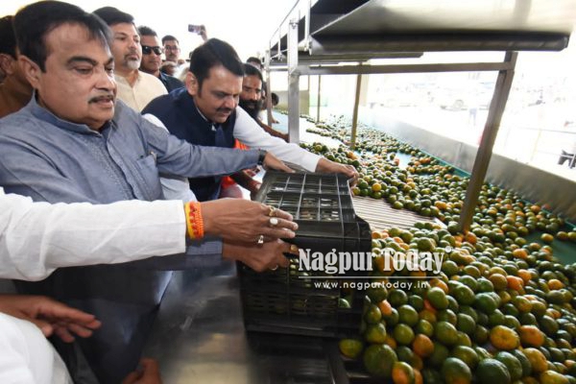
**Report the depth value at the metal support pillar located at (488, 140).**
Around 137.0 centimetres

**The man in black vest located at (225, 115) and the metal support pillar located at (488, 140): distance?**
Around 95.8 centimetres

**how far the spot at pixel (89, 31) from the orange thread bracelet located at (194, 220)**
Around 45.9 centimetres

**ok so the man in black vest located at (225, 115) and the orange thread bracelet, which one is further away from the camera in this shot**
The man in black vest

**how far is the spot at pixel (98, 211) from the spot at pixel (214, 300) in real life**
Around 45.8 centimetres

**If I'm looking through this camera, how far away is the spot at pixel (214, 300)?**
Around 100.0 centimetres

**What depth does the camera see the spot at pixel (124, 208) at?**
Around 65.6 centimetres

